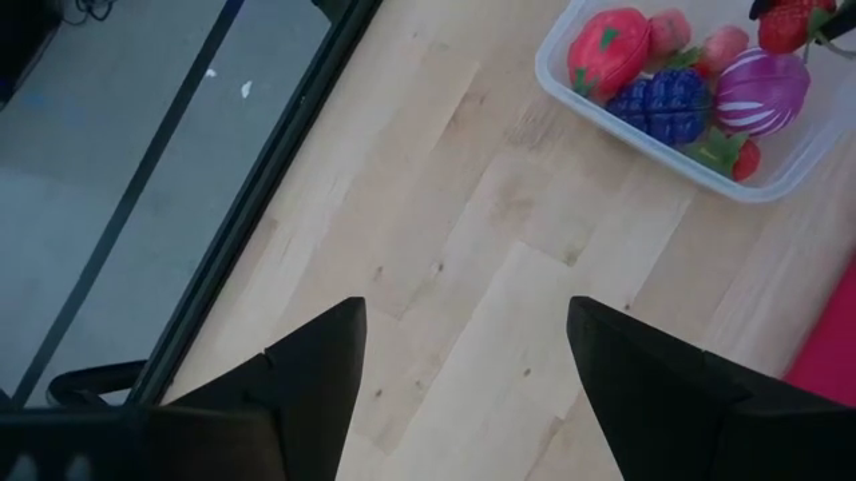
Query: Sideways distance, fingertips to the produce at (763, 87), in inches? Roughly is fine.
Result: 7 in to the right
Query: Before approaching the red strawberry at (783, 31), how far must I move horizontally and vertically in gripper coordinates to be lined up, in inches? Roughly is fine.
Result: 7 in to the right, 3 in up
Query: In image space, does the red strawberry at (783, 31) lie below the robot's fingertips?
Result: No
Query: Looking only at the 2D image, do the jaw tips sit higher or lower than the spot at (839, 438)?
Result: Higher
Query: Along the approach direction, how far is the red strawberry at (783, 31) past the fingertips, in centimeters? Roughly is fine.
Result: Approximately 16 cm
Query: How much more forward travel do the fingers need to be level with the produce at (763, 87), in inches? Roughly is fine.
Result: Approximately 7 in
